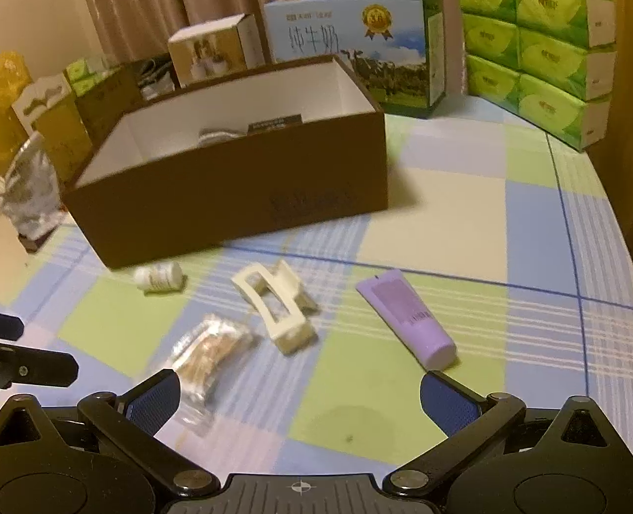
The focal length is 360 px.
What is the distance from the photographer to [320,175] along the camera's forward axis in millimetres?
355

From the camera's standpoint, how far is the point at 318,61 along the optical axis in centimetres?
49.0

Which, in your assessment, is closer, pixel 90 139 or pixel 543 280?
pixel 543 280

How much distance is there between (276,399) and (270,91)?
17.23 inches

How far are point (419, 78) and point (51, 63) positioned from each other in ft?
6.135

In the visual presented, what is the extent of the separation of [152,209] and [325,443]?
27.6 centimetres

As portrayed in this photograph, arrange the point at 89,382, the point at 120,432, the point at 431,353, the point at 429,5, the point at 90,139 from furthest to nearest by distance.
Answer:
the point at 90,139 → the point at 429,5 → the point at 89,382 → the point at 431,353 → the point at 120,432

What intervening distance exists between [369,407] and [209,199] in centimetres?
24.3

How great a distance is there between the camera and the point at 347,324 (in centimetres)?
30.1

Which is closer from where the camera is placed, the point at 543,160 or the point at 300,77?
the point at 543,160

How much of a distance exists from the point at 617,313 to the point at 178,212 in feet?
1.454

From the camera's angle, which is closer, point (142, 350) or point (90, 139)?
point (142, 350)

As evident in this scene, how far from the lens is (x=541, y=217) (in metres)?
0.354

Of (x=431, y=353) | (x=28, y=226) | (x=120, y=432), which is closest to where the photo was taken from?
(x=120, y=432)

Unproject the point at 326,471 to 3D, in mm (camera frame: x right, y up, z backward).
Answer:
(8, -141, -214)

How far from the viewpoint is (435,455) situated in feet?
0.206

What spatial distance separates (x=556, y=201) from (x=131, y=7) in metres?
1.970

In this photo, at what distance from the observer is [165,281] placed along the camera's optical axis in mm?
345

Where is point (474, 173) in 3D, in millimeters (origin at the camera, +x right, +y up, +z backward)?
(197, 106, -424)

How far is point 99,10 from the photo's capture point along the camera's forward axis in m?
1.357

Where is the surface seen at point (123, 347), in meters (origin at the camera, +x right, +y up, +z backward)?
(-0.185, -0.085, -0.312)

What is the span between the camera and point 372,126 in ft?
1.060

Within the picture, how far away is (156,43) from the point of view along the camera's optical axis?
151.1cm
